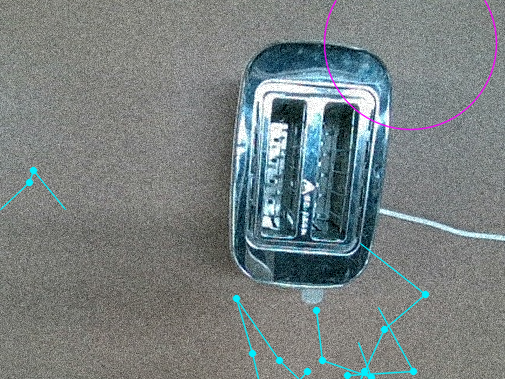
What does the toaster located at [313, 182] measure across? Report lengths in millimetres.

About 156 mm

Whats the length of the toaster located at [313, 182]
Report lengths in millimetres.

About 246 mm

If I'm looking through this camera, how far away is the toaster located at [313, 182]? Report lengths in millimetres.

About 466 mm

